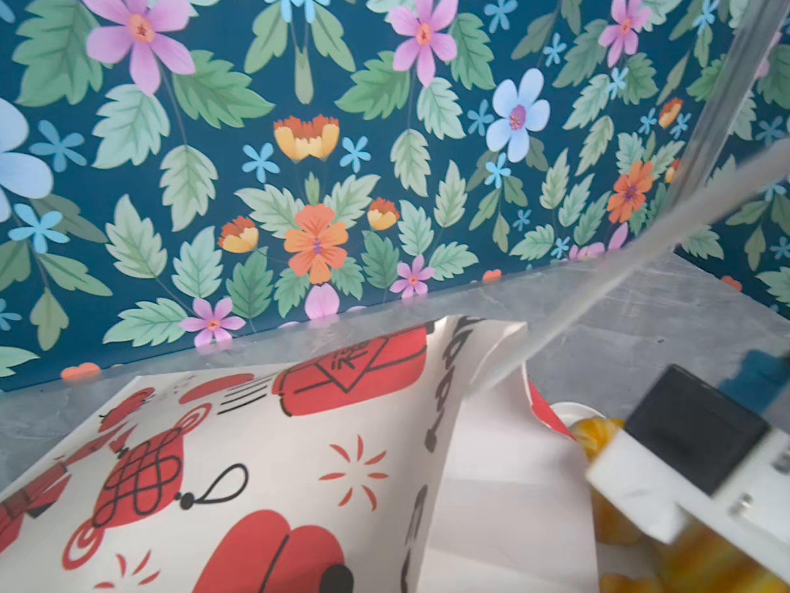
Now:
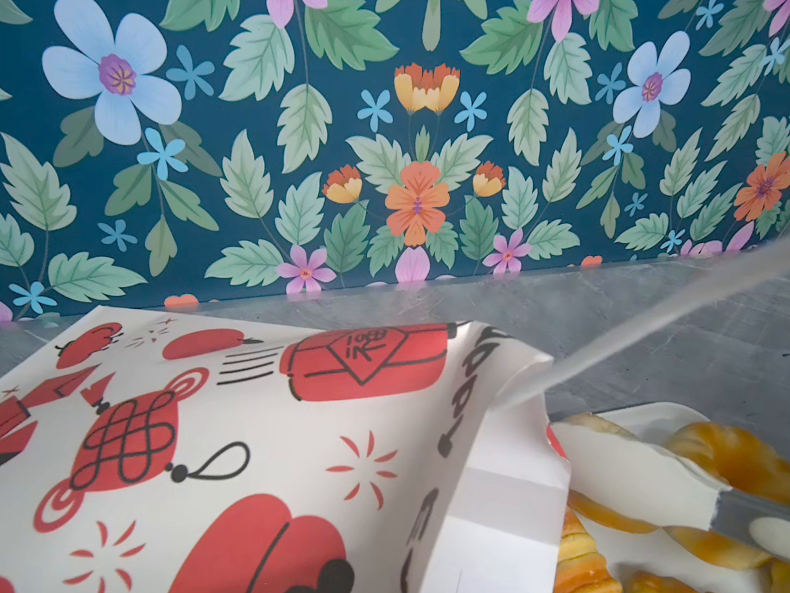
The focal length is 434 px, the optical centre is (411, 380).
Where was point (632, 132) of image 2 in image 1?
[507, 158]
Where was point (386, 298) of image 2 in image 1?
[299, 337]
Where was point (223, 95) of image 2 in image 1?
[97, 164]
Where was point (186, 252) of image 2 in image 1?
[79, 321]
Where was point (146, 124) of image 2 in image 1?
[14, 201]
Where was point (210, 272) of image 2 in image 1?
[108, 337]
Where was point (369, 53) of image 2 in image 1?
[245, 111]
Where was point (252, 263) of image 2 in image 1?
[154, 322]
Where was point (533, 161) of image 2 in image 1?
[422, 193]
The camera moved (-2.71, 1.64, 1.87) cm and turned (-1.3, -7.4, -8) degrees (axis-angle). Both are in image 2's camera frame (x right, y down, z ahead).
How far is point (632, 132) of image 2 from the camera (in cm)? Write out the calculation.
Same point in image 1: (507, 158)
Lens distortion: small, but non-square pixels can throw off triangulation
Depth by eye ~ 47.8 cm
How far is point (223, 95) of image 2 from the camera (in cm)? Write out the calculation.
Same point in image 1: (97, 164)
Lens distortion: small, but non-square pixels can throw off triangulation
Depth by eye ~ 35.5 cm
